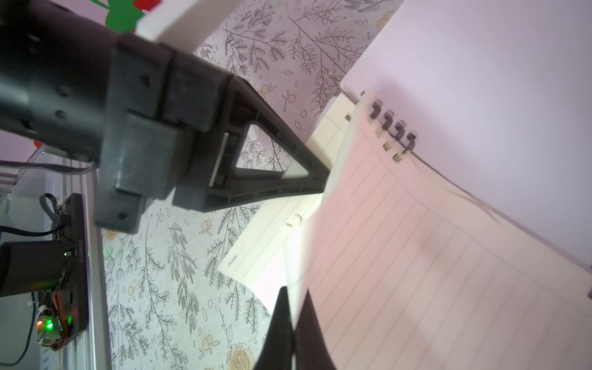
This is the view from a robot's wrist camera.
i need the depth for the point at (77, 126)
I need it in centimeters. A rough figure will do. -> About 8cm from the camera.
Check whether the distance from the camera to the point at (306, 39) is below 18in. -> Yes.
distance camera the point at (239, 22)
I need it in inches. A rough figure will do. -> 10in.
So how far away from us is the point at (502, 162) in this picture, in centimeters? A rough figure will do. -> It's 12cm away.
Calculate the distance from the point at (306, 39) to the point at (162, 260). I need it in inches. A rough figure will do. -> Looks like 11in.
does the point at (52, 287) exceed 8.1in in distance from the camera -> Yes.
